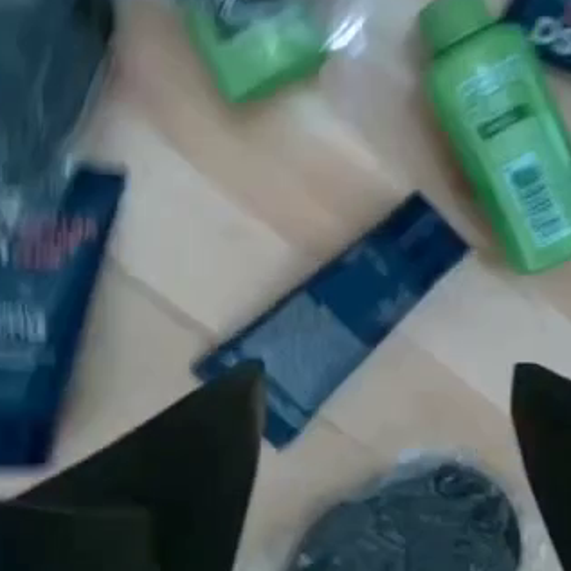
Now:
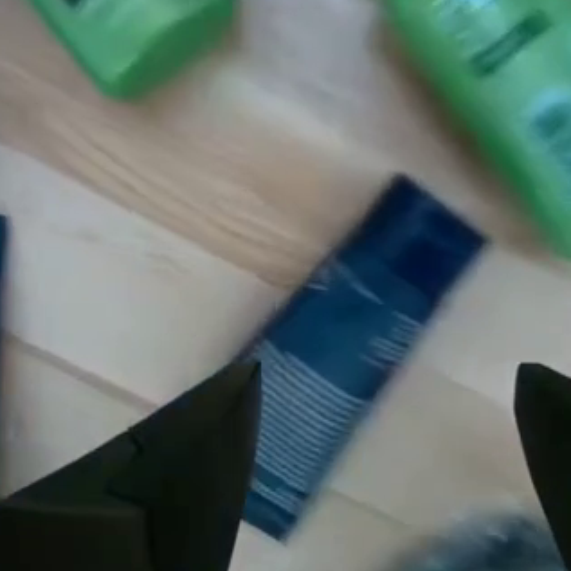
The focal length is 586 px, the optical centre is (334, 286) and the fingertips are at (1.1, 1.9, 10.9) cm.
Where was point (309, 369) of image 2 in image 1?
[335, 318]
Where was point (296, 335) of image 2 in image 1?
[328, 292]
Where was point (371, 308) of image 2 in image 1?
[385, 282]
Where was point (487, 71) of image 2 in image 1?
[488, 135]
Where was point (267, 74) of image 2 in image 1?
[332, 107]
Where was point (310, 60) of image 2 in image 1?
[365, 103]
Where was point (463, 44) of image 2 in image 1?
[475, 115]
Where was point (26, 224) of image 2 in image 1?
[140, 183]
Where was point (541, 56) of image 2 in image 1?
[524, 133]
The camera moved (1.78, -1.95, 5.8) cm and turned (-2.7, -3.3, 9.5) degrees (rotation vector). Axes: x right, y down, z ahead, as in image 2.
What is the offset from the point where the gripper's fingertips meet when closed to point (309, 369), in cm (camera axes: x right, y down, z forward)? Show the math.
Same point in image 1: (335, 318)
Lens distortion: small
Corrected for the turn = (335, 318) rotated by (2.7, 3.3, -9.5) degrees = (372, 287)
Disparity in y = 287 − 369 = -82 px
Pixels from centre = 287 − 286 = 1 px
Depth = (focal length × move down − pixels from centre × move ahead) ÷ disparity = (586 × (-1.95) − 1 × 5.8) ÷ (-82) = (-1142.7 − 5.8) ÷ (-82) = -1148.5 ÷ (-82) = 14.0 cm
Right of the camera = (x − centre x) × depth ÷ focal length = (309 − 334) × 14.0 ÷ 586 = -0.6 cm
Down from the camera = (y − centre y) × depth ÷ focal length = (369 − 286) × 14.0 ÷ 586 = 2.0 cm
Offset = (right, down, depth) − fingertips = (-0.6, 2.0, 14.0) − (1.1, 1.9, 10.9) = (-1.7, 0.1, 3.1) cm
If I closed now, would that point be between the fingertips? no
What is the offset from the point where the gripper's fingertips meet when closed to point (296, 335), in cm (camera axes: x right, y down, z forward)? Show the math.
Same point in image 1: (328, 292)
Lens distortion: small
Corrected for the turn = (328, 292) rotated by (2.7, 3.3, -9.5) degrees = (360, 263)
Disparity in y = 263 − 335 = -72 px
Pixels from centre = 263 − 286 = -23 px
Depth = (focal length × move down − pixels from centre × move ahead) ÷ disparity = (586 × (-1.95) − (-23) × 5.8) ÷ (-72) = (-1142.7 − (-133.4)) ÷ (-72) = -1009.3 ÷ (-72) = 14.0 cm
Right of the camera = (x − centre x) × depth ÷ focal length = (296 − 334) × 14.0 ÷ 586 = -0.9 cm
Down from the camera = (y − centre y) × depth ÷ focal length = (335 − 286) × 14.0 ÷ 586 = 1.2 cm
Offset = (right, down, depth) − fingertips = (-0.9, 1.2, 14.0) − (1.1, 1.9, 10.9) = (-2.0, -0.7, 3.1) cm
If I closed now, would that point be between the fingertips? no
